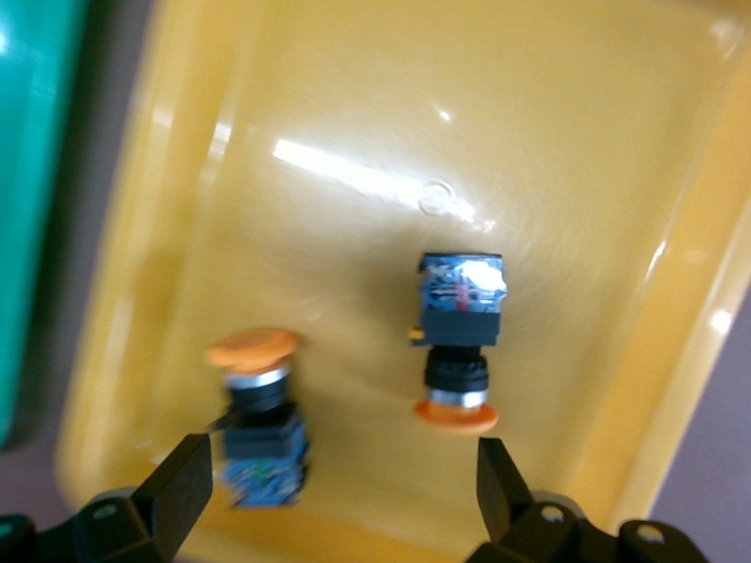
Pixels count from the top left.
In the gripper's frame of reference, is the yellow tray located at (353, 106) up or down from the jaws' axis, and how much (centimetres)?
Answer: 13.5 cm up.
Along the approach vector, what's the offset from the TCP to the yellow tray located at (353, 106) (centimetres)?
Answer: Approximately 6.1 cm.
